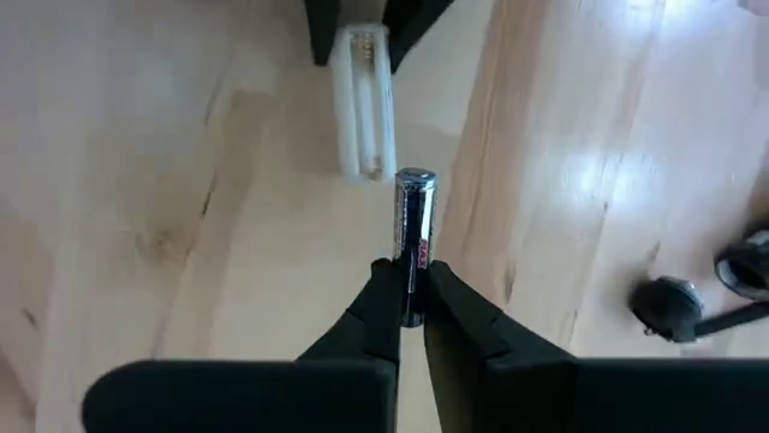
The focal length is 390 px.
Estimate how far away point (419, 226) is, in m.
0.096
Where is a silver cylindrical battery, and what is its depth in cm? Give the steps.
Location: (415, 179)
Opposite edges: (411, 326), (416, 169)
Size in pixels = sqrt((416 - 411)^2 + (326 - 169)^2) = 157 px
Physical size ≈ 3.9 cm
Depth = focal length * physical size / size in pixels = 390 * 3.9 / 157 = 9.7 cm
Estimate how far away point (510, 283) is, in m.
0.189
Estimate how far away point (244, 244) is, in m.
0.146
